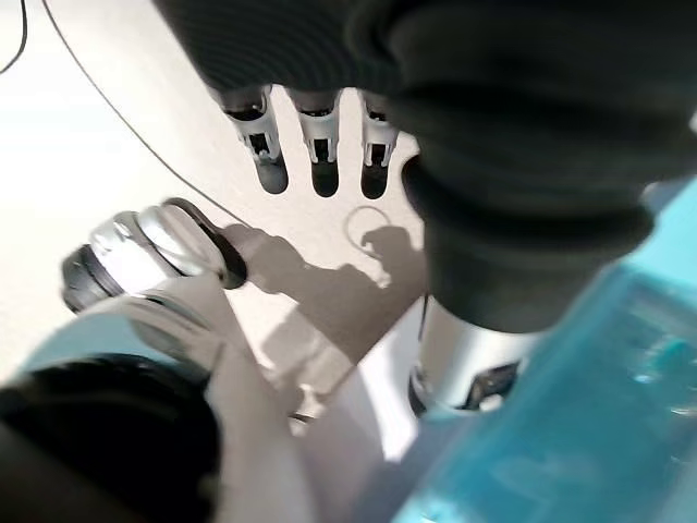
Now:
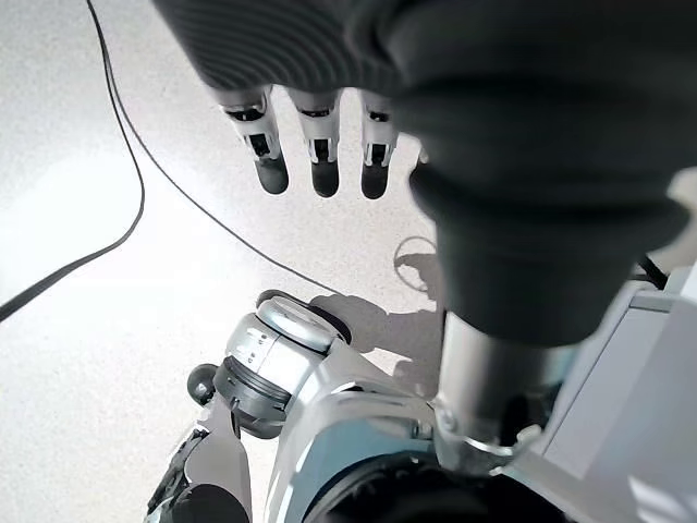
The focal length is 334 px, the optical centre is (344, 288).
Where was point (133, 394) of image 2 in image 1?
out of view
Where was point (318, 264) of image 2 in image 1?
[237, 193]
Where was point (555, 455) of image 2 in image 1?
hidden
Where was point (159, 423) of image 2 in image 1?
[29, 320]
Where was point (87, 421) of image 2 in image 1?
out of view
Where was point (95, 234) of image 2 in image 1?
out of view
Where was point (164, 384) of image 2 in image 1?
[40, 280]
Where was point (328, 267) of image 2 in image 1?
[248, 199]
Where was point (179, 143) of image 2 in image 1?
[94, 12]
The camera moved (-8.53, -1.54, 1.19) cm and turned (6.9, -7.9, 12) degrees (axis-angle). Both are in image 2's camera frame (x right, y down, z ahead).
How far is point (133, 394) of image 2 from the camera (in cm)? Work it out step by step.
Same point in image 1: out of view, so can't triangulate
Depth by eye ≈ 60.0 cm
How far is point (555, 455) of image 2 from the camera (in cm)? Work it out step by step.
Same point in image 1: hidden, so can't triangulate
Depth by eye ≈ 55.2 cm
